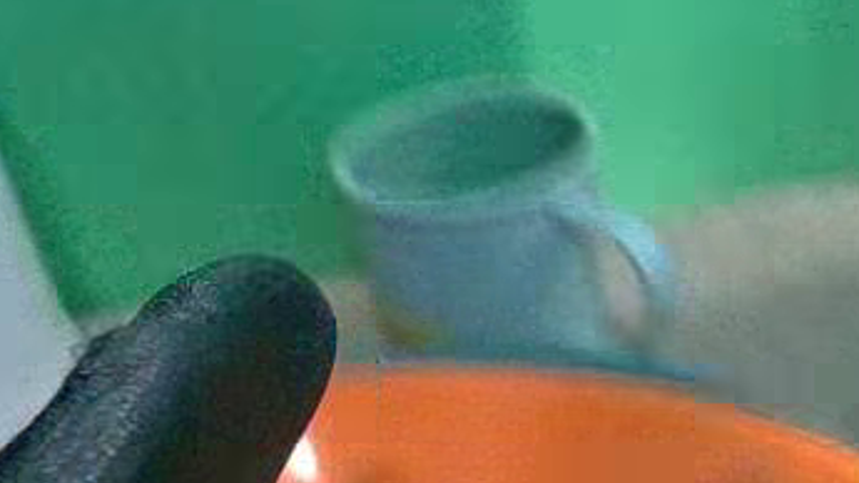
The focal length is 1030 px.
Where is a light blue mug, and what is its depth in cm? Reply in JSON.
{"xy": [516, 225], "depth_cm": 28.7}
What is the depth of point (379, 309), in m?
0.337
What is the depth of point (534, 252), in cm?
29.3
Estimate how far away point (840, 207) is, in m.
0.413
